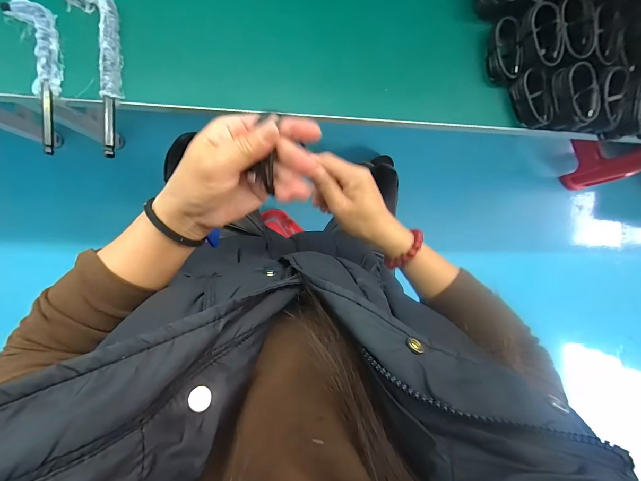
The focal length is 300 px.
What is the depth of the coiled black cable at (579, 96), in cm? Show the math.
Endpoints: (576, 62), (576, 130)
Actual size ~ 8.3 cm
Size in the image = 130 - 62 = 68 px
Depth = focal length * actual size / size in the image = 300 * 8.3 / 68 = 36.6 cm
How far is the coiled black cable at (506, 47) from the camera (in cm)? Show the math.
Endpoints: (504, 17), (504, 85)
Actual size ~ 8.6 cm
Size in the image = 85 - 17 = 68 px
Depth = focal length * actual size / size in the image = 300 * 8.6 / 68 = 37.9 cm
